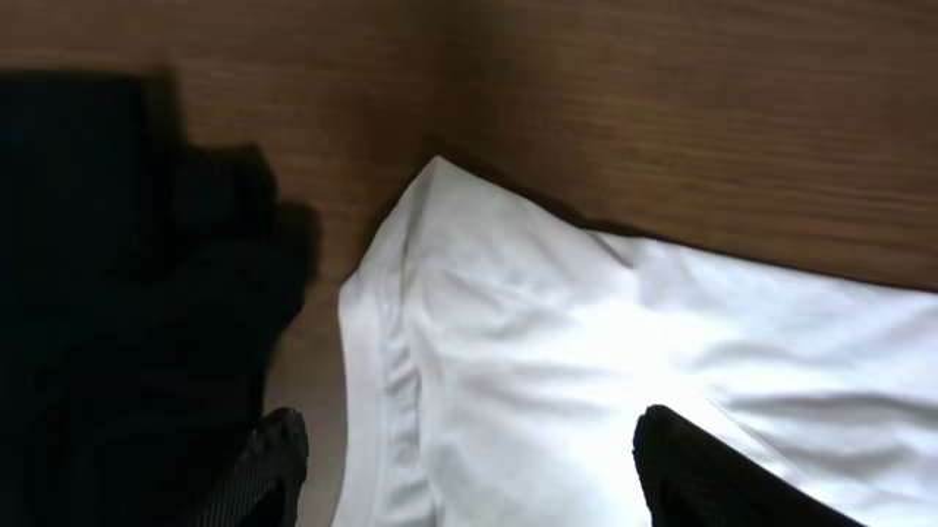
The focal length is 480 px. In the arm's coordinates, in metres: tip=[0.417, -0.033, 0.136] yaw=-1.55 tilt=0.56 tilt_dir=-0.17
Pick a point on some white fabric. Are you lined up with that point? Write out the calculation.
White fabric: at (532, 327)
Spot straight below the gripper: (435, 359)
Offset right in the picture ≈ 0.048 m
Offset up in the picture ≈ 0.016 m
Picture right, in the arm's axes = (cos(yaw), sin(yaw)) = (cos(-1.55), sin(-1.55)) = (0.021, -1.000)
Picture up, in the arm's axes = (-sin(yaw), cos(yaw)) = (1.000, 0.021)
Move = offset right × picture right + offset up × picture up = 0.048 × (0.021, -1.000) + 0.016 × (1.000, 0.021) = (0.017, -0.048) m
Target = tip + move = (0.417, -0.033) + (0.017, -0.048) = (0.434, -0.081) m
Distance to move = √(0.017² + (-0.048)²) = 0.051 m
Lined up (within 0.02 m)? 0.051 ≥ 0.02, so no
